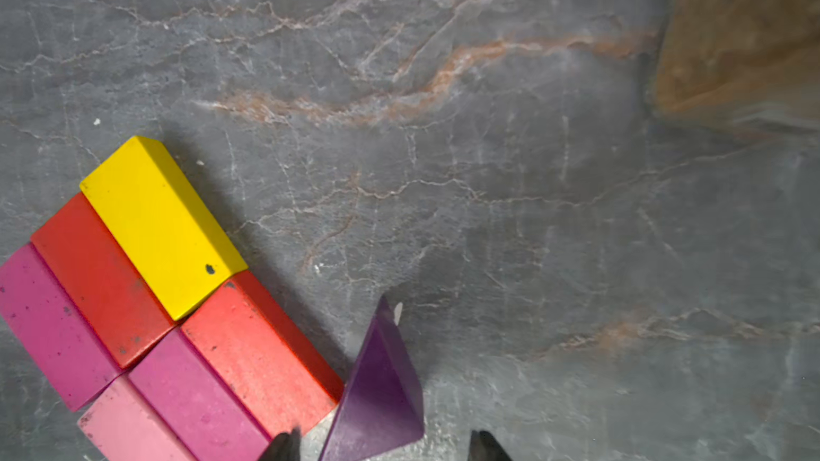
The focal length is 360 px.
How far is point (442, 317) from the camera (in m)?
0.143
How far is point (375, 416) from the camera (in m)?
0.119
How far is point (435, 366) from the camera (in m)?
0.145
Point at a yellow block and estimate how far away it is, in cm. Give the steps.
Pixel: (148, 204)
Edges: (112, 154), (210, 292)
Span in the image = √((210 − 112)² + (292 − 154)²) = 169 px
True span ≈ 6.0 cm
Distance from the camera = focal length × true span / span in the image = 360 × 6.0 / 169 = 12.8 cm
